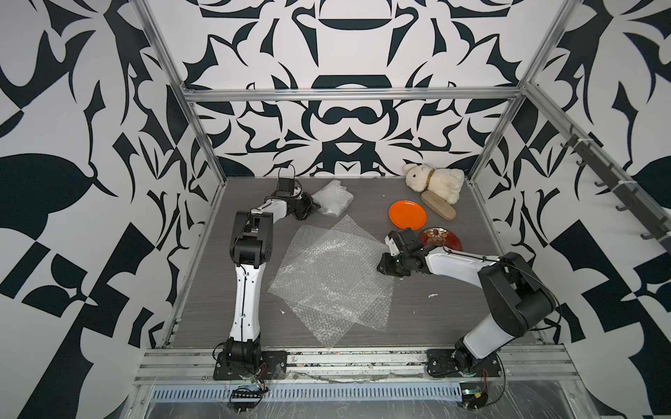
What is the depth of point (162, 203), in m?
0.869
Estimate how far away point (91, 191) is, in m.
0.601
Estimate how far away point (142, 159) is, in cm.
78.1
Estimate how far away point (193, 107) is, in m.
0.981
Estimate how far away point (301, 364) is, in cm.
77.0
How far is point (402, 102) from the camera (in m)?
0.994
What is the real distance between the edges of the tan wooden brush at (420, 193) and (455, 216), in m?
0.169
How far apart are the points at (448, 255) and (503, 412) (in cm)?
46.3
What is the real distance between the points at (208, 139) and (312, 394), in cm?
99.0
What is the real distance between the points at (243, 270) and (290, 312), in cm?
28.6
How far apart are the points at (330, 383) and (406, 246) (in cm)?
43.3
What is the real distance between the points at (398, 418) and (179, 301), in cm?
78.0
